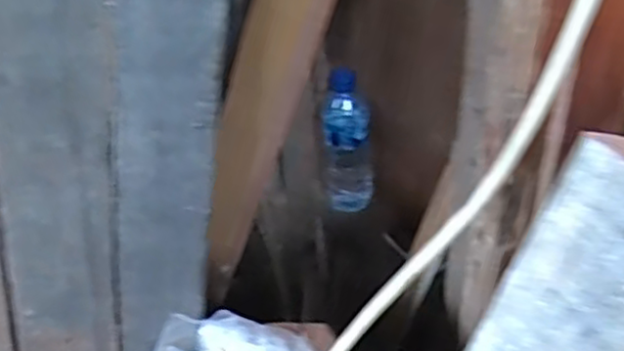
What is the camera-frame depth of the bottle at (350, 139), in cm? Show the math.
Edges: (342, 66), (351, 213)
Real span across the line of sight ~ 21.8 cm
Apparent span = sqrt((351 - 342)**2 + (213 - 66)**2) = 147 px
Focal length ~ 710 px
Distance = focal length * real span / apparent span = 710 * 21.8 / 147 = 105.3 cm
